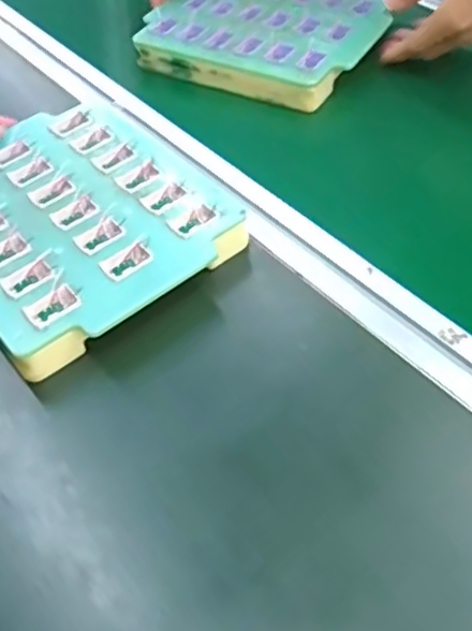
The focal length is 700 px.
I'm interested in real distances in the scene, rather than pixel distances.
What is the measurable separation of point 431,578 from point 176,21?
0.54 m

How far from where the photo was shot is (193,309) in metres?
0.46

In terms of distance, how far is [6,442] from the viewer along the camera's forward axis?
39.4 centimetres

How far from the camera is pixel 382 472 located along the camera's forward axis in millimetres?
388

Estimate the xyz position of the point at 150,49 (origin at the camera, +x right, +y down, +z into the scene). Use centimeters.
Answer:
(-8.2, -25.8, 65.3)

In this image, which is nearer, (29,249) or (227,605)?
(227,605)

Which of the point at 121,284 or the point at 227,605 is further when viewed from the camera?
the point at 121,284

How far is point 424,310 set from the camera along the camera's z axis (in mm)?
436

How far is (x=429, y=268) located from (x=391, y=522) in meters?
0.31

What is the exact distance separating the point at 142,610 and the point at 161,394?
120mm

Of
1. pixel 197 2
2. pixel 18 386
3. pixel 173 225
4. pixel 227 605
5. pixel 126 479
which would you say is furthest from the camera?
pixel 197 2

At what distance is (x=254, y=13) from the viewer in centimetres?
66.8

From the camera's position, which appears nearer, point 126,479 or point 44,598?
point 44,598

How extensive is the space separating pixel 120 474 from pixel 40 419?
62mm

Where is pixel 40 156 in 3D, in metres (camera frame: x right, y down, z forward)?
(-0.148, -0.120, 0.510)

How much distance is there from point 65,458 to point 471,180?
1.381ft

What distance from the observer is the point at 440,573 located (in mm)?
356

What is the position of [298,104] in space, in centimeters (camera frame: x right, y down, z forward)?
(5.5, -18.5, 60.1)

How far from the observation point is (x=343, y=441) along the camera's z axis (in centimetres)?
39.9

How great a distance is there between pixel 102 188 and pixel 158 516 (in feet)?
0.76

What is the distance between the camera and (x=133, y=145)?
509 millimetres

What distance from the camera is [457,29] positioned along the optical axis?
567 millimetres

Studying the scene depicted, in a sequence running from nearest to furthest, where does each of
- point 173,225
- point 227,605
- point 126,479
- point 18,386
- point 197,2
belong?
point 227,605 → point 126,479 → point 18,386 → point 173,225 → point 197,2
